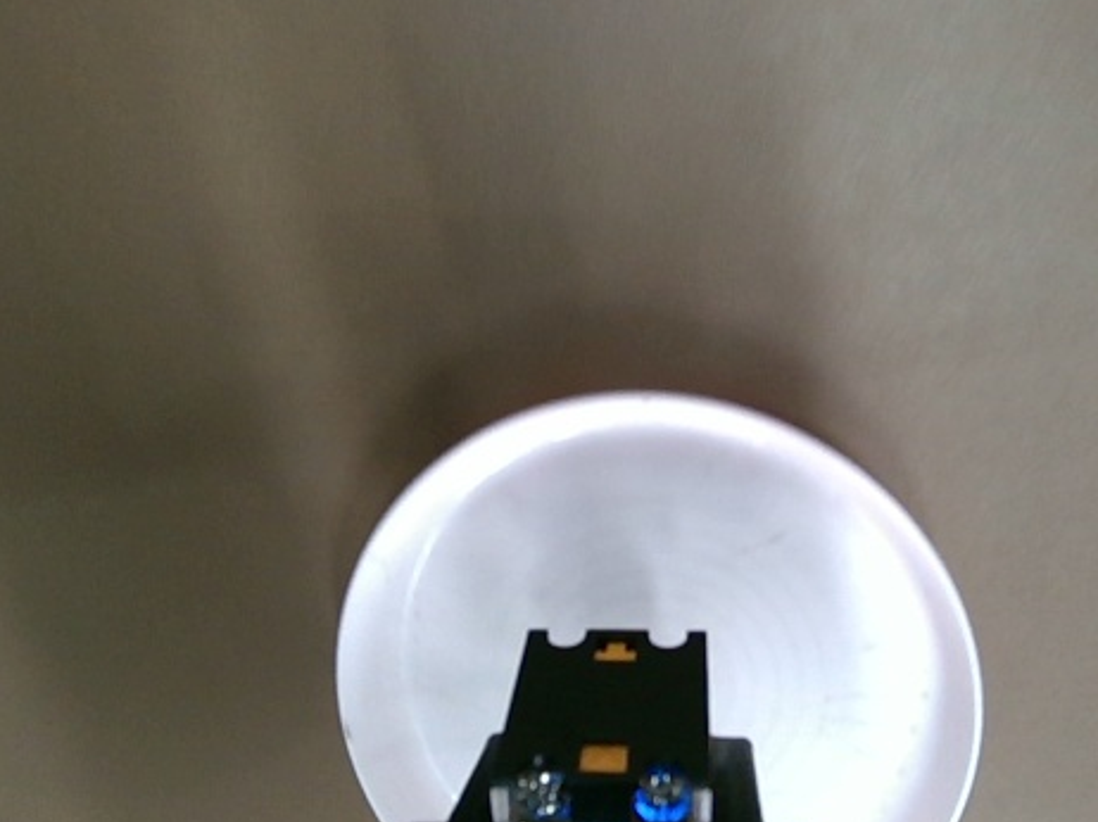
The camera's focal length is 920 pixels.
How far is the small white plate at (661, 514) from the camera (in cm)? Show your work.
Actual span ≈ 18.0 cm
Opposite edges: (351, 585), (977, 671)
Apparent span = √((977 − 351)² + (671 − 585)²) = 632 px
Depth = focal length × actual span ÷ apparent span = 920 × 18.0 ÷ 632 = 26.2 cm
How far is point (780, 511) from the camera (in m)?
0.258
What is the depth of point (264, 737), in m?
0.300
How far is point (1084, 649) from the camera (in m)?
0.265
